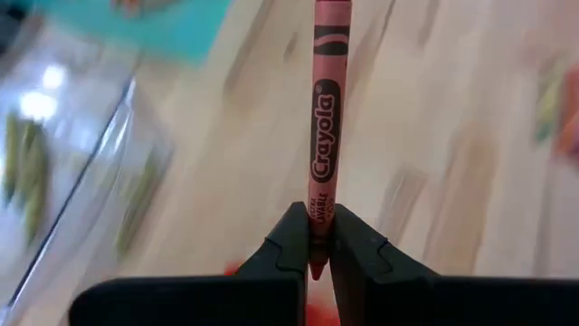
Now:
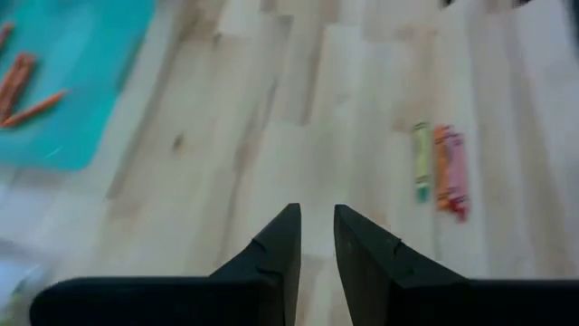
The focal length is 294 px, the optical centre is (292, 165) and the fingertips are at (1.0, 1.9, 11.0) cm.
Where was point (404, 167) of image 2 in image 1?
[526, 98]
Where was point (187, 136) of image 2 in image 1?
[299, 43]
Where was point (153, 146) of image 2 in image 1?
[266, 48]
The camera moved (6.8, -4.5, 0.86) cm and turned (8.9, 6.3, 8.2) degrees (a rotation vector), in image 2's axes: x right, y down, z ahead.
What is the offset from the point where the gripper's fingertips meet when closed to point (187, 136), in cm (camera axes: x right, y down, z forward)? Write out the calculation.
In image 1: (299, 43)
Lens distortion: small
With the camera's turn undone = (299, 43) rotated by (-8.9, -6.3, -8.2) degrees = (254, 95)
Parallax in x = 254 - 187 = 67 px
Pixels from centre = 254 - 292 = -38 px
Depth = (focal length · move right - pixels from centre · move ahead) / parallax = (294 · 6.8 - (-38) · 0.86) / 67 = (1999.2 - (-32.68)) / 67 = 2031.88 / 67 = 30.3 cm
Right of the camera = (x - centre x) · depth / focal length = (187 - 292) · 30.3 / 294 = -10.8 cm
Down from the camera = (y - centre y) · depth / focal length = (136 - 165) · 30.3 / 294 = -3.0 cm
Offset = (right, down, depth) - fingertips = (-10.8, -3.0, 30.3) - (1.0, 1.9, 11.0) = (-11.8, -4.9, 19.3) cm
Is that point where the fingertips would close? no
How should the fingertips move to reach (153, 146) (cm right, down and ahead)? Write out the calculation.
In image 1: (266, 48)
Lens distortion: small
With the camera's turn undone = (266, 48) rotated by (-8.9, -6.3, -8.2) degrees = (222, 103)
Parallax in x = 222 - 153 = 69 px
Pixels from centre = 222 - 292 = -70 px
Depth = (focal length · move right - pixels from centre · move ahead) / parallax = (294 · 6.8 - (-70) · 0.86) / 69 = (1999.2 - (-60.2)) / 69 = 2059.4 / 69 = 29.8 cm
Right of the camera = (x - centre x) · depth / focal length = (153 - 292) · 29.8 / 294 = -14.1 cm
Down from the camera = (y - centre y) · depth / focal length = (146 - 165) · 29.8 / 294 = -1.9 cm
Offset = (right, down, depth) - fingertips = (-14.1, -1.9, 29.8) - (1.0, 1.9, 11.0) = (-15.1, -3.8, 18.8) cm
Is that point where the fingertips would close? no
